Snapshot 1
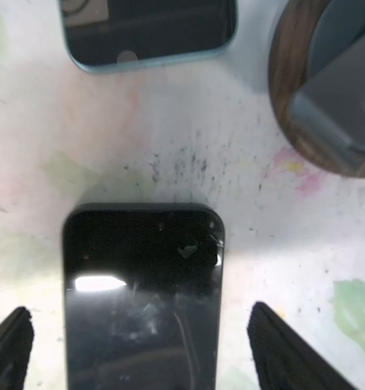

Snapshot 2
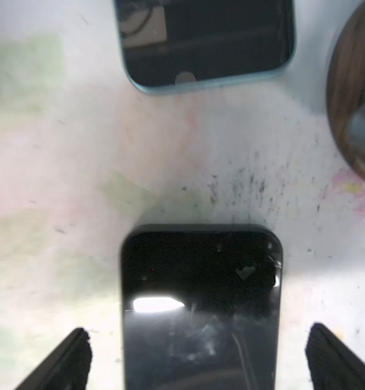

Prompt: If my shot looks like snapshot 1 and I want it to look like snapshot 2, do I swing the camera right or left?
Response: left

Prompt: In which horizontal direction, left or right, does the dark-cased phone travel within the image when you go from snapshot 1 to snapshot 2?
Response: right

